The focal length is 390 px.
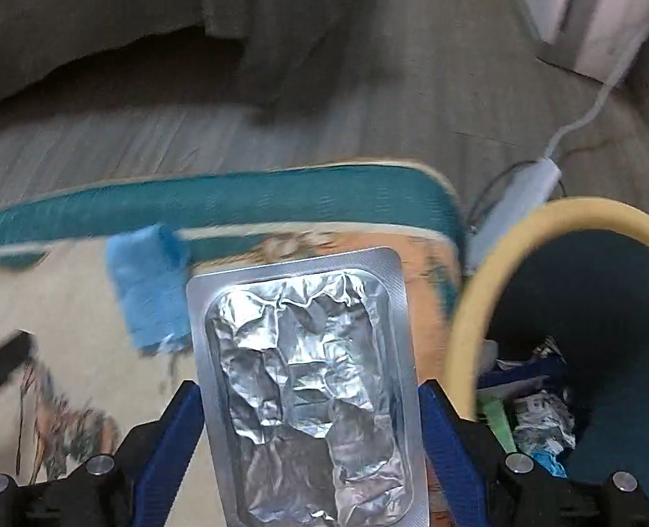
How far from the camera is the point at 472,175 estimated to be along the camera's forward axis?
54.2 cm

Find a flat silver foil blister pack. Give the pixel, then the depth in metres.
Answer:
[306,398], 0.117 metres

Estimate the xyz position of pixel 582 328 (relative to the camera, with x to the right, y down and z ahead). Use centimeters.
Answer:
(24.2, 5.5, 29.8)

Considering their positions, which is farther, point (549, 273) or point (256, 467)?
point (549, 273)

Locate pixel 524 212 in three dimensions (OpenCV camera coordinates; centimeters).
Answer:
(25.1, -6.7, 43.5)

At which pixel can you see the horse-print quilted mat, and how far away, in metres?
(65, 273), 0.250 metres

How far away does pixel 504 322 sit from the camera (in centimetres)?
33.8

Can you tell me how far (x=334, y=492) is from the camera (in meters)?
0.106

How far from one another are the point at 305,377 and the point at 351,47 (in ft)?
2.496

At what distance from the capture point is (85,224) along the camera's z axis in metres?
0.259

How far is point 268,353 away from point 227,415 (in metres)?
0.025

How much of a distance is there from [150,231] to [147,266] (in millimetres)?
20

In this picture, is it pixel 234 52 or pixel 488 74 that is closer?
pixel 488 74

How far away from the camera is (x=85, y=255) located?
9.92 inches

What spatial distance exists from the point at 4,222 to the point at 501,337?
51.3 cm

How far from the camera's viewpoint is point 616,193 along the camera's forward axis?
0.517m

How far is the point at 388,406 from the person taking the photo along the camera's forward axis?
11.7cm

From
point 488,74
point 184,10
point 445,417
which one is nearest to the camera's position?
point 445,417

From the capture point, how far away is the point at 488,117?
0.595m
